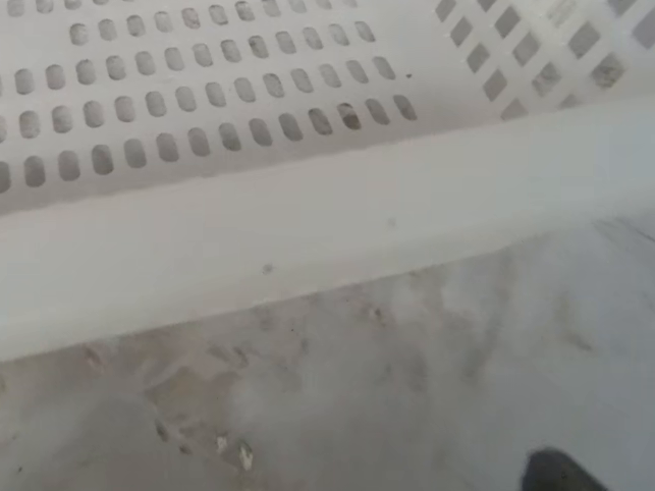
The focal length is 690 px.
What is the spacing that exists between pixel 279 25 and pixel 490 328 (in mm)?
105

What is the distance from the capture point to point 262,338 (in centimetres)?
17.7

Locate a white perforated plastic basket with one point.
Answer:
(178,275)

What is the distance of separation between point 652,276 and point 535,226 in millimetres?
142

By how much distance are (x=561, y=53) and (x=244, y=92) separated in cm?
8.7

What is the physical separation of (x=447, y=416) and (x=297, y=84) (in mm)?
95

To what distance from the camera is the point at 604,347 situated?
0.199 meters

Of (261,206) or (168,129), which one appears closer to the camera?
(261,206)

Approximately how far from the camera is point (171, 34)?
0.209 m

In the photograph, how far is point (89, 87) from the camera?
19.3 centimetres

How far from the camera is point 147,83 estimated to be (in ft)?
0.649

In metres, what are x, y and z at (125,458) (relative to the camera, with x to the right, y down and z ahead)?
(-0.046, 0.043, 0.157)

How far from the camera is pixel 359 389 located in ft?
0.583

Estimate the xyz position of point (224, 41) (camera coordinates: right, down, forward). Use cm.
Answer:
(-3.3, -6.1, 21.3)

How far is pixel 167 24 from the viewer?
213 mm

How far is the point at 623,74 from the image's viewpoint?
7.06 inches
